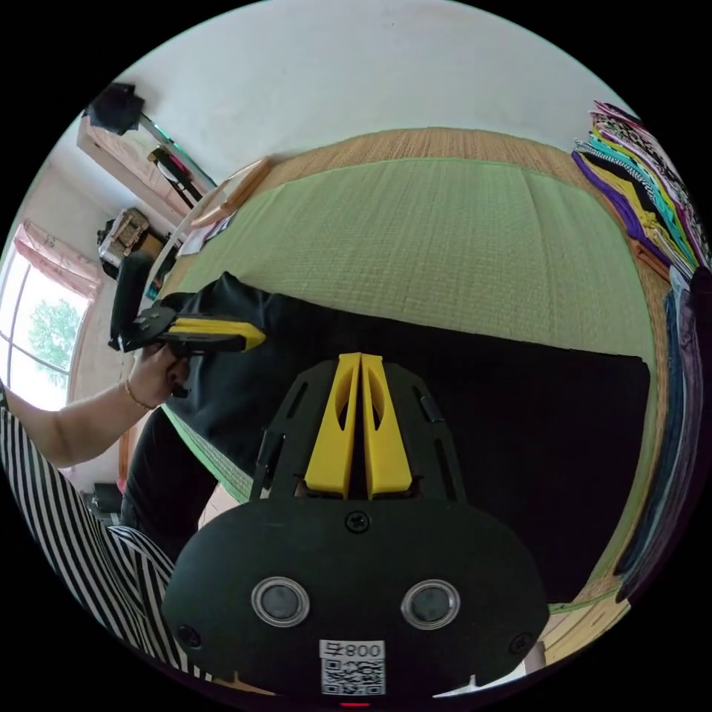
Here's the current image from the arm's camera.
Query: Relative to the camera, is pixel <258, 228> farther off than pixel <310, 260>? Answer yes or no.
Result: yes
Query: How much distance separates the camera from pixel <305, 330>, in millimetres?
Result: roughly 278 millimeters
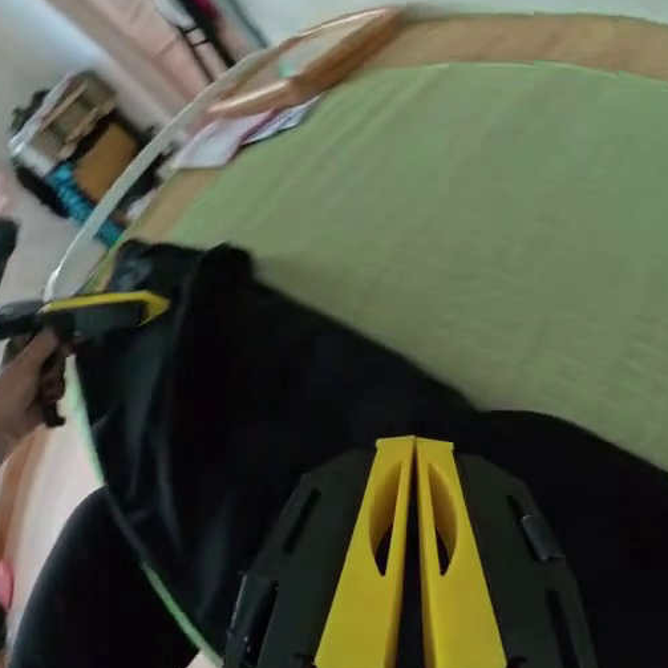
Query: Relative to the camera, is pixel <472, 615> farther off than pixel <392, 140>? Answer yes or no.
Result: no
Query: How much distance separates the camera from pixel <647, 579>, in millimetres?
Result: roughly 113 millimeters
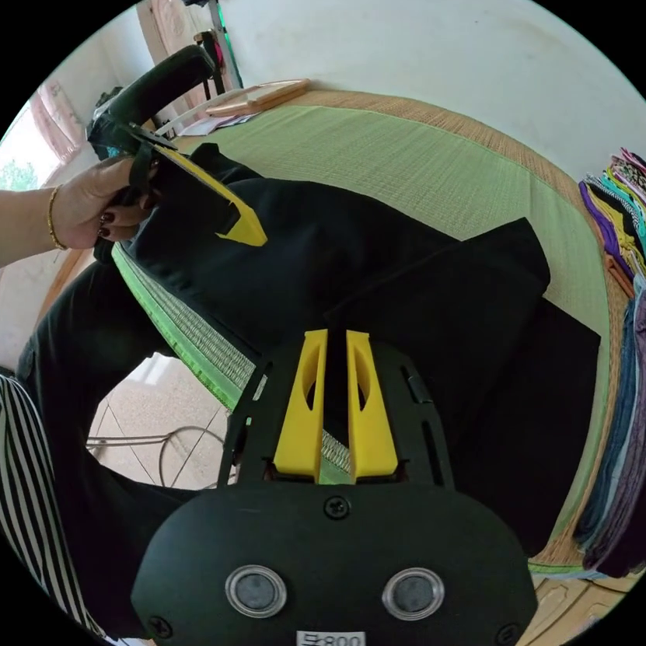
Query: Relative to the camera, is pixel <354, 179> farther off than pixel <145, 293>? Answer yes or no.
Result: yes
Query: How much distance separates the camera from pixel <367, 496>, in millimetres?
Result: roughly 44 millimeters
